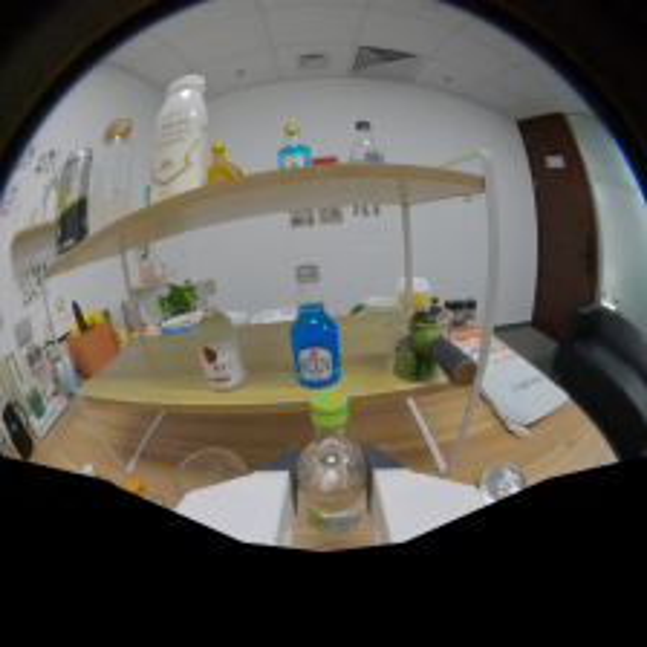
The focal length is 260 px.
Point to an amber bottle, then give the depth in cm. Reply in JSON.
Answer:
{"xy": [220, 163], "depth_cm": 23.8}

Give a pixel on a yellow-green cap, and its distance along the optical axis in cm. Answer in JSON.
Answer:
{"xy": [327, 408], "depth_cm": 9.9}

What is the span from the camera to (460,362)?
13.7 centimetres

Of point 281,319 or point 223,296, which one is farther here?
point 223,296

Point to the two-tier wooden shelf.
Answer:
[290,194]

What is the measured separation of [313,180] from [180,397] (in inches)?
8.41

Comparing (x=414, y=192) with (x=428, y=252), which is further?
(x=428, y=252)

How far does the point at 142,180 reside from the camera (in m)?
1.116

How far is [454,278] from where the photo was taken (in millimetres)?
2009

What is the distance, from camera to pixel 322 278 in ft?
6.477

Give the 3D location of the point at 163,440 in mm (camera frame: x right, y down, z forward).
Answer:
(-279, 200, 338)

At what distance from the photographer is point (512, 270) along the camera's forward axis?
1991mm

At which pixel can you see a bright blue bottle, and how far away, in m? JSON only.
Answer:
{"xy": [313, 342], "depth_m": 0.192}

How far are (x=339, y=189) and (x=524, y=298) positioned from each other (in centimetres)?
292.4

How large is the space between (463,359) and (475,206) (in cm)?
235.0

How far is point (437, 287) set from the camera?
2030 mm

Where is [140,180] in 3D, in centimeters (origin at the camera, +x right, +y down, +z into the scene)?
(-119.9, -94.7, 108.5)

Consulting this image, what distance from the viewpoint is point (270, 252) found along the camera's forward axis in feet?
6.188

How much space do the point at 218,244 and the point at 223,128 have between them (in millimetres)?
1055

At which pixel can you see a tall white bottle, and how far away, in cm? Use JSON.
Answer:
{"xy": [180, 134], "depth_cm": 12.8}

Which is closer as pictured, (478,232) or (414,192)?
(414,192)

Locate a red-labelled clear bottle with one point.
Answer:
(218, 356)

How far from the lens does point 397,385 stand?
200 millimetres
